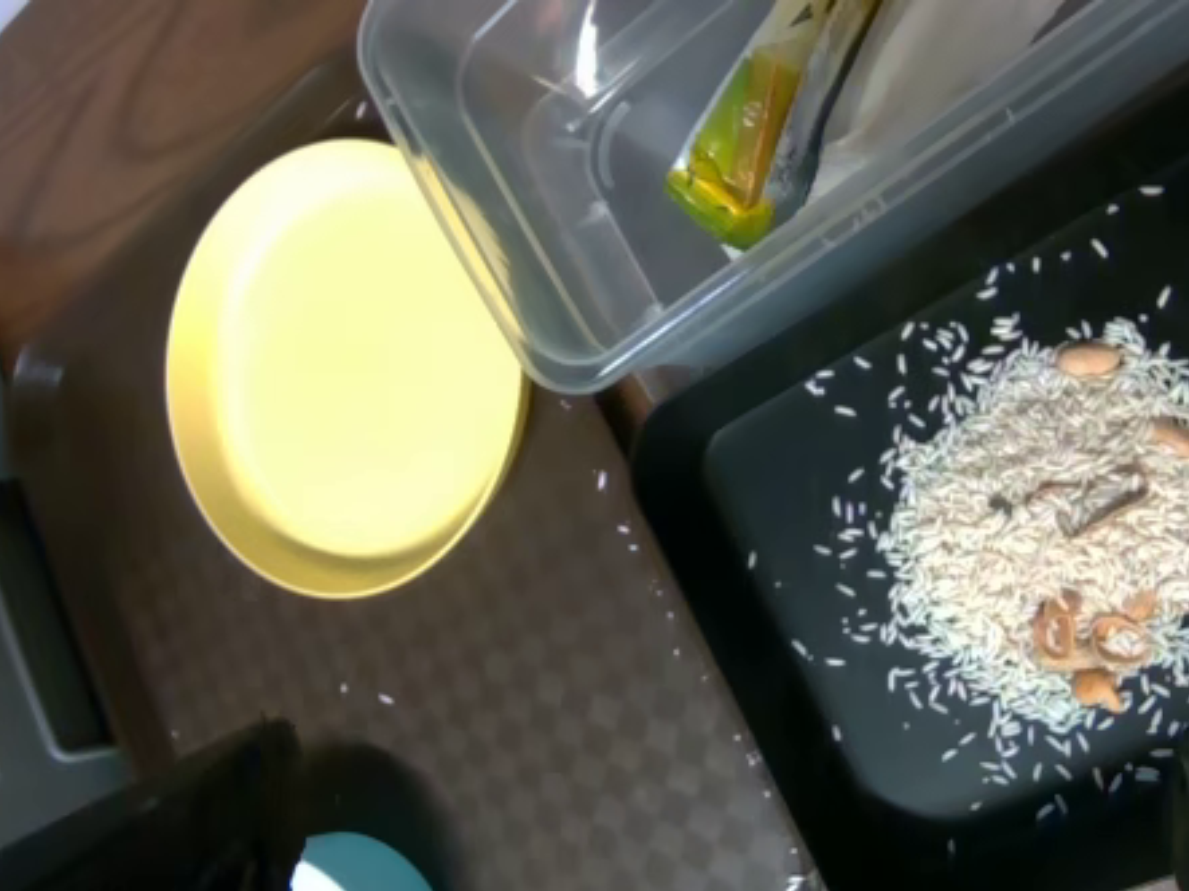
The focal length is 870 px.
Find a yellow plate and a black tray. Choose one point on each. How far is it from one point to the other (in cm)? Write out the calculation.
Yellow plate: at (347, 390), depth ≈ 37.1 cm
Black tray: at (943, 870), depth ≈ 28.6 cm
Gap in the image plane ≈ 28.7 cm
Depth gap = 37.1 - 28.6 = 8.5 cm
Distance = √(gap in the image plane² + depth gap²) = √(28.7² + 8.5²) = 29.9 cm
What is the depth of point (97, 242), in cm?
42.8
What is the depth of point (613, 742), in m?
0.33
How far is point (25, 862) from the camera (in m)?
0.06
